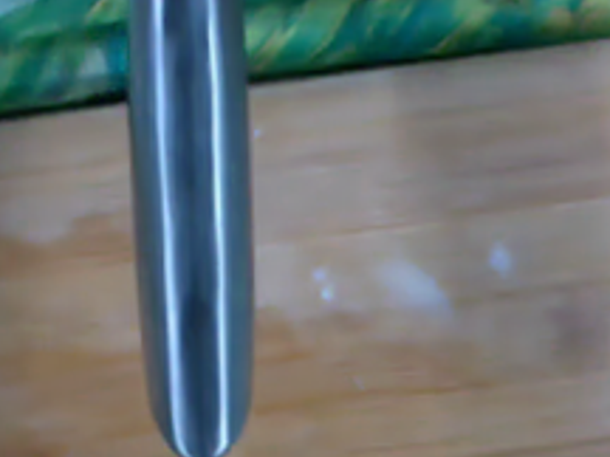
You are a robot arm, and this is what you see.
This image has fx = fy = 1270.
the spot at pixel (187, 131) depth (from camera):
158 mm.
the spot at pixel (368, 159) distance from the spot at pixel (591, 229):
54 mm.
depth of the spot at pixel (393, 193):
298 mm.
